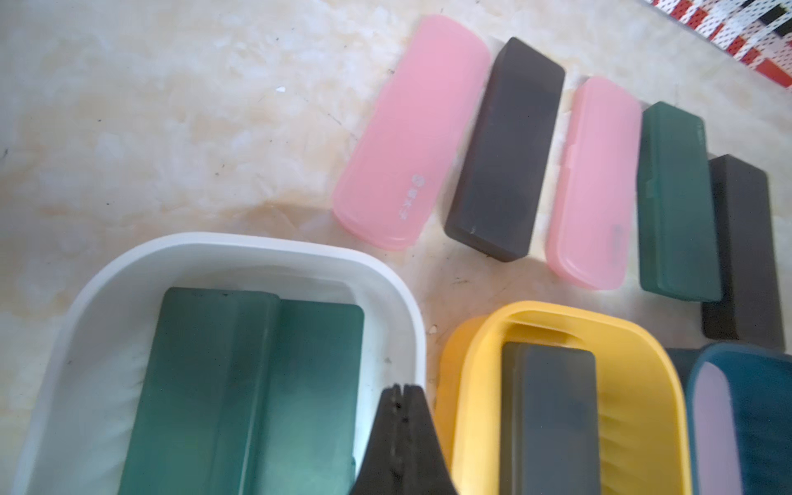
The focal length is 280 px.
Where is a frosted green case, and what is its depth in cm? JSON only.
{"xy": [677, 241], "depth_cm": 26.7}
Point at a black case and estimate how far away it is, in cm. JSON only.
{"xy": [499, 188], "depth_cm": 22.8}
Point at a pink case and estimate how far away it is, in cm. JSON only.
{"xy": [389, 186], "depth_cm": 21.4}
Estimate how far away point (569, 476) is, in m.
0.20
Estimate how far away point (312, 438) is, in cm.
15.9
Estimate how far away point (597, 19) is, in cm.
33.6
